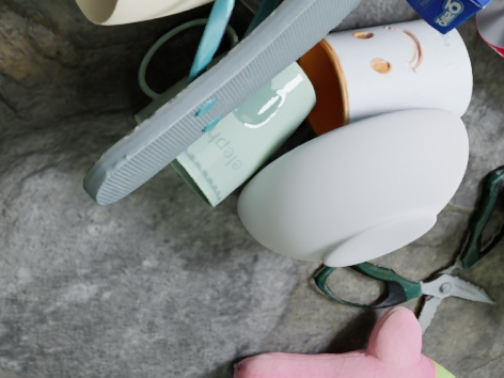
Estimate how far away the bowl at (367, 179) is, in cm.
71.0
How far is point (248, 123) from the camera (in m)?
0.63
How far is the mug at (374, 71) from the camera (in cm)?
71.9
